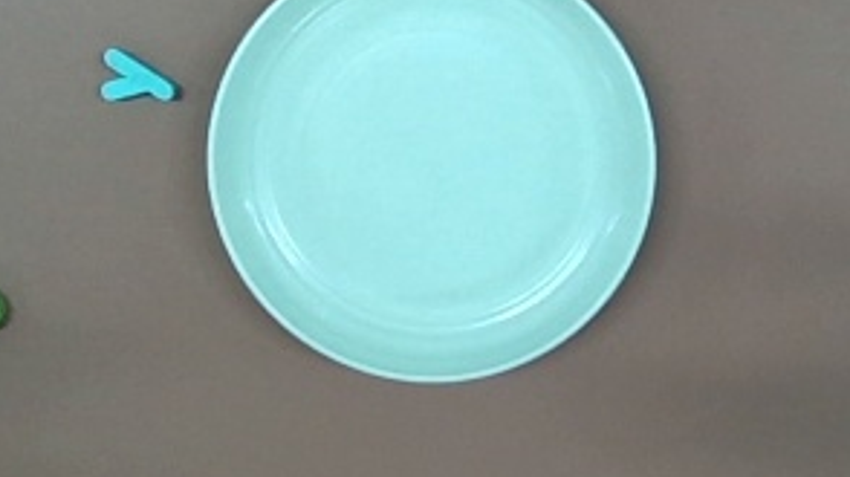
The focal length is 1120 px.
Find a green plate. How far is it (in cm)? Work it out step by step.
Position in the image: (432, 160)
Endpoints: (206, 161), (657, 161)
Apparent size = 657 - 206 = 451 px
True size ≈ 20.0 cm
Distance from the camera = focal length × true size / apparent size = 1120 × 20.0 / 451 = 49.7 cm
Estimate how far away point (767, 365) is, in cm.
53.9
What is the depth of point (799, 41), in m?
0.508
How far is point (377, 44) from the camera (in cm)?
50.4
